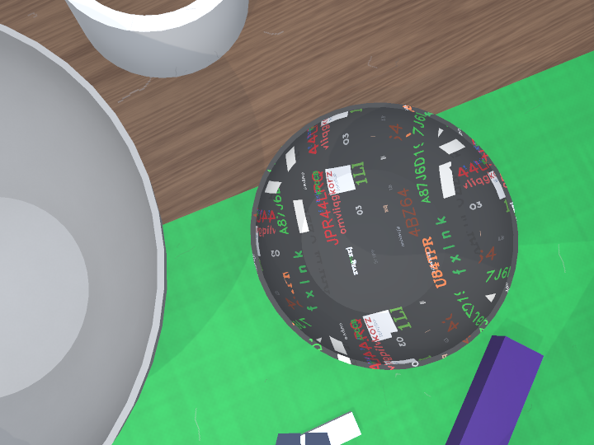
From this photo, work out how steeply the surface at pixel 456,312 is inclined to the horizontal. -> ~49°
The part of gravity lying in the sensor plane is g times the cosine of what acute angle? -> ~79°
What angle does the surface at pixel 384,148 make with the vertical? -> ~47°
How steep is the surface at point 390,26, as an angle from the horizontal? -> ~0°
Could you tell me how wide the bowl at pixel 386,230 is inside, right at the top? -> ~11.9cm
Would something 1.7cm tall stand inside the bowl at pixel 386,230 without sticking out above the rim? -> Yes
